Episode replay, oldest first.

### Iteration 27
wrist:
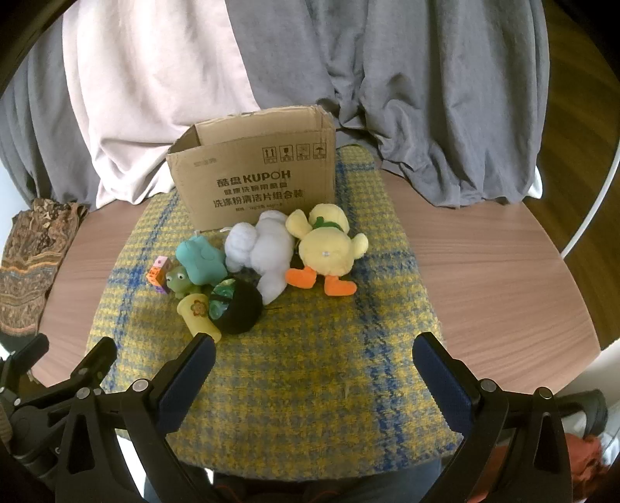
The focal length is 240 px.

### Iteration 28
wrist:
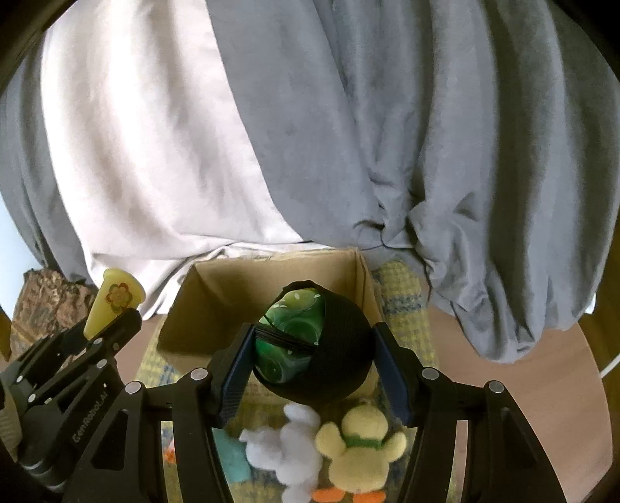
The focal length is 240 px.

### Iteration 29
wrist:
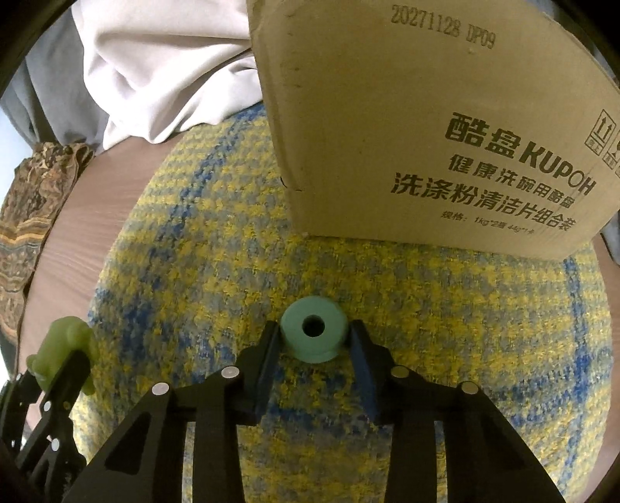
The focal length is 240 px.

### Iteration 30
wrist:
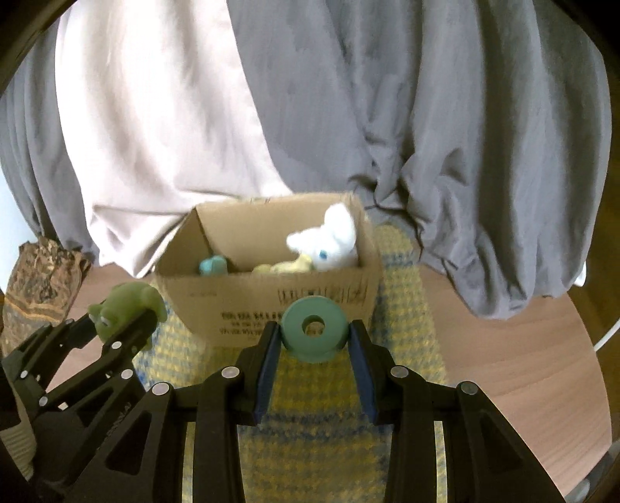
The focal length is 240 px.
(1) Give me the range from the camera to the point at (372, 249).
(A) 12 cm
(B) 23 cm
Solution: B
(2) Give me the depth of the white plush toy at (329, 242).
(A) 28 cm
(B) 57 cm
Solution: A
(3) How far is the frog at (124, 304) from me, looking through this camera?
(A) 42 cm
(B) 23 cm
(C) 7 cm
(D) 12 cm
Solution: D
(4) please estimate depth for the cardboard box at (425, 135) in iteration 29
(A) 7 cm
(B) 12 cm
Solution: A
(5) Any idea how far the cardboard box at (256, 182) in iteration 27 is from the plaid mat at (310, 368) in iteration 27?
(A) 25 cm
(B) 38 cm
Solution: A
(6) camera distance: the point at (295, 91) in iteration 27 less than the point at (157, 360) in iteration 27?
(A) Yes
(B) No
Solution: B
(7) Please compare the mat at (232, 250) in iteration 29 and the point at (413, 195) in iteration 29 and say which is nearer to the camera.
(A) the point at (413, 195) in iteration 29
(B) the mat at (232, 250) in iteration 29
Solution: A
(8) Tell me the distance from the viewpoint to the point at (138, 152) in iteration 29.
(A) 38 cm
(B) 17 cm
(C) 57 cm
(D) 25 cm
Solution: D
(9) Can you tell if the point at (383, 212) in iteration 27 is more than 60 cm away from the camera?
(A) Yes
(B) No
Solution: B
